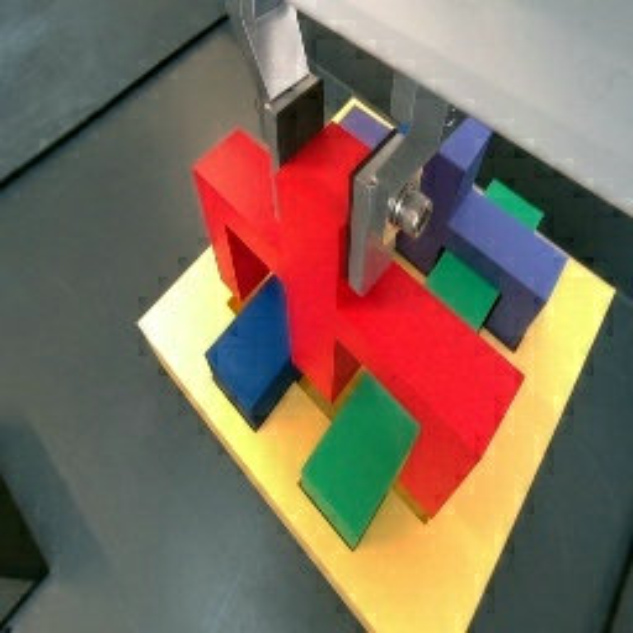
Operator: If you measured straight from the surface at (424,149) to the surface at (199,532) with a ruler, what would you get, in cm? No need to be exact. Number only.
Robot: 23
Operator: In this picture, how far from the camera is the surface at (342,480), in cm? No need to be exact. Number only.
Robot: 19
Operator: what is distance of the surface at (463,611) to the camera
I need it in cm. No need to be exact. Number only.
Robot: 19
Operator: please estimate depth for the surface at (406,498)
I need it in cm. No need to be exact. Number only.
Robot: 22
